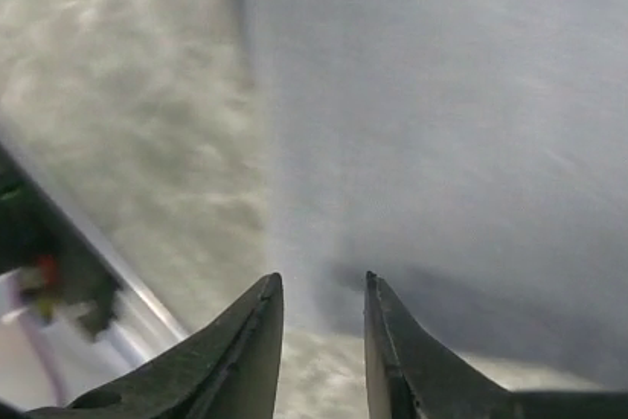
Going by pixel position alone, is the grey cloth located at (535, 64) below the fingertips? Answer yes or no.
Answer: no
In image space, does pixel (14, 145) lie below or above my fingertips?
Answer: above
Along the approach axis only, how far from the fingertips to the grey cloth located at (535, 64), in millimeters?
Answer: 60 millimeters
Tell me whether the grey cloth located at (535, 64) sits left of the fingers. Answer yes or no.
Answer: no
